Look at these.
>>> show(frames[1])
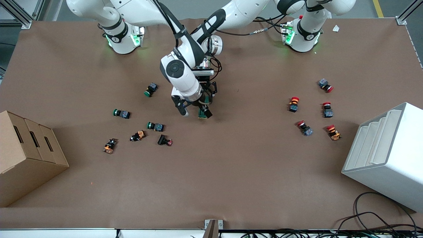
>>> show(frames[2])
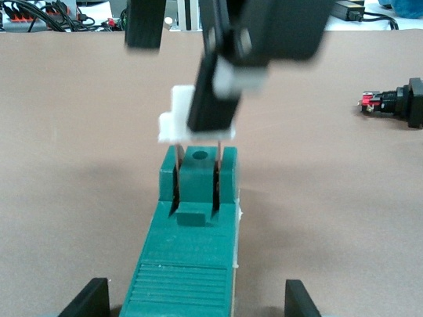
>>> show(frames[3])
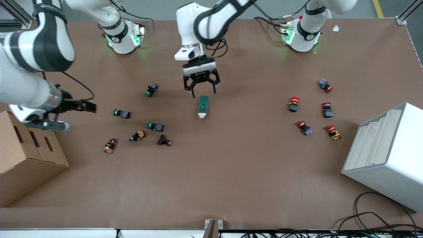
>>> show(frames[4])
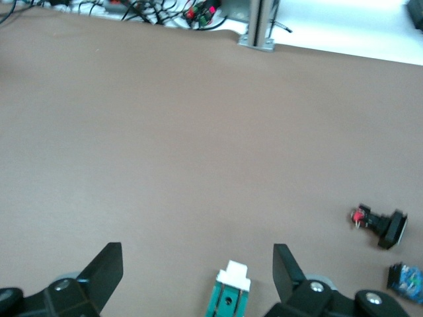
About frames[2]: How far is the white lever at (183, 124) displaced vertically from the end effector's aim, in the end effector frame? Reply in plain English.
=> A correction of 9.3 cm up.
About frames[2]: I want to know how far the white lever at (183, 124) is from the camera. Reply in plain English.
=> It's roughly 15.3 cm from the lens.
